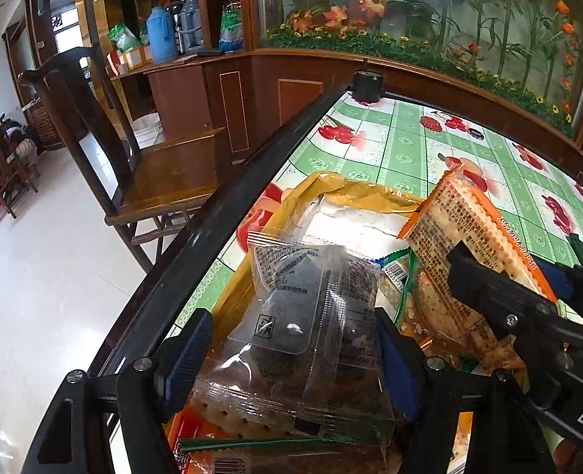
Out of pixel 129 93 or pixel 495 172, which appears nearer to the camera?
pixel 495 172

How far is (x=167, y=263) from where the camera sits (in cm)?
19.9

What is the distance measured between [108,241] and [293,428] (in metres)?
1.540

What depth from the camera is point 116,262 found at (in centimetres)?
110.9

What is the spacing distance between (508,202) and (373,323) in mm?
317

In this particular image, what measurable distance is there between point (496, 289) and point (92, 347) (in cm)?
130.4

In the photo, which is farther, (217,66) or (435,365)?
(217,66)

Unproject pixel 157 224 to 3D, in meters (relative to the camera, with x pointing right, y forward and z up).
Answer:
(-0.419, 0.731, 0.040)

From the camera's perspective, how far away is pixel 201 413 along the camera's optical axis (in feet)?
0.280

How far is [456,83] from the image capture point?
2.624ft

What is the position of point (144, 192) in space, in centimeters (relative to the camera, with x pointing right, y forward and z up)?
(-45.3, 70.2, 13.9)

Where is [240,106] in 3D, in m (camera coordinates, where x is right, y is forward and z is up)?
(-0.270, 1.232, 0.696)

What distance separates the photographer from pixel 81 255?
3.785 feet

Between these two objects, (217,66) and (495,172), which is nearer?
(495,172)

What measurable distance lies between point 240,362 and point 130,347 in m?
0.113

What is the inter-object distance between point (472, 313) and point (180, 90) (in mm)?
1470

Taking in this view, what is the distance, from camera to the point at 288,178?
0.255m

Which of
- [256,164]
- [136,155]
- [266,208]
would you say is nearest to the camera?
[266,208]

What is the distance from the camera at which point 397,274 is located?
16.1 cm

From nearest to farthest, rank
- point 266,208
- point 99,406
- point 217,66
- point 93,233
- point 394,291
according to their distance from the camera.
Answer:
point 99,406
point 394,291
point 266,208
point 217,66
point 93,233

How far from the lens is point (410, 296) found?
0.489 ft

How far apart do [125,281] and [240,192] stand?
1.115 meters

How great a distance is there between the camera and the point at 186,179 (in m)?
0.732
